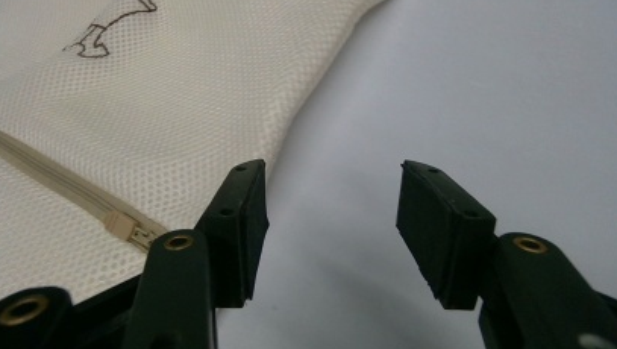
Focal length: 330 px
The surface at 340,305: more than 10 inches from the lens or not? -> No.
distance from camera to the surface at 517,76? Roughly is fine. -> Roughly 8 inches.
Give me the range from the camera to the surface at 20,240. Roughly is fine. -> Roughly 7 inches.
